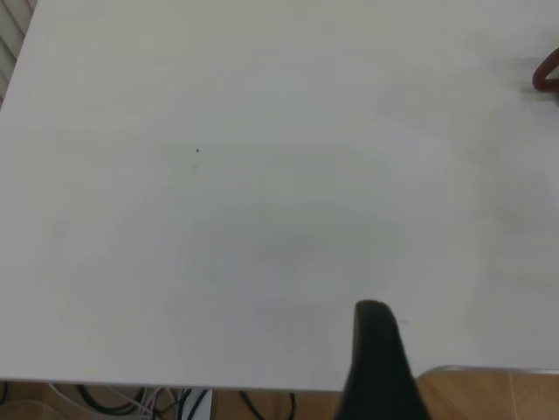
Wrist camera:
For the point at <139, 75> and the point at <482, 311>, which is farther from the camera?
point at <139, 75>
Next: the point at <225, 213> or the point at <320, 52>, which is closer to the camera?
point at <225, 213>
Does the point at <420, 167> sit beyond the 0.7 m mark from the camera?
no
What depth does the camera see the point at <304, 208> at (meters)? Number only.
0.535
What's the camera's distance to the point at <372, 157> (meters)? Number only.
0.560
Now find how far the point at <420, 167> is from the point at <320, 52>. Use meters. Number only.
0.186
